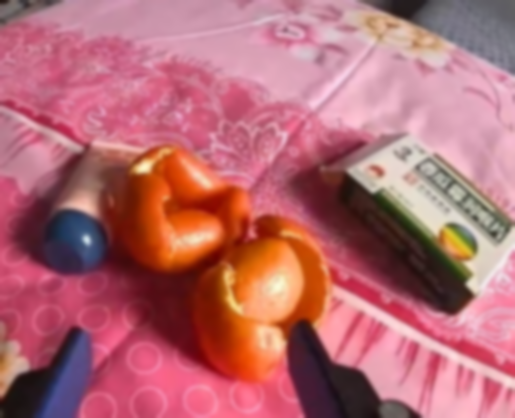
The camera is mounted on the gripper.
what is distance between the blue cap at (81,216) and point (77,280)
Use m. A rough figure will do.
That's roughly 0.03 meters.

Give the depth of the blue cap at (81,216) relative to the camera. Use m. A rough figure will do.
I'd estimate 0.17 meters.

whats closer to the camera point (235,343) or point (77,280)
It looks like point (235,343) is nearer.

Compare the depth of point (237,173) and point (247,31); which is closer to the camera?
Point (237,173) is closer.

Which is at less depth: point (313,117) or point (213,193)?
Point (213,193), I think.

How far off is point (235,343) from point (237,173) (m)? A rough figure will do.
Just about 0.12 meters.

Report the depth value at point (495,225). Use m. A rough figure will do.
0.20 meters, roughly.

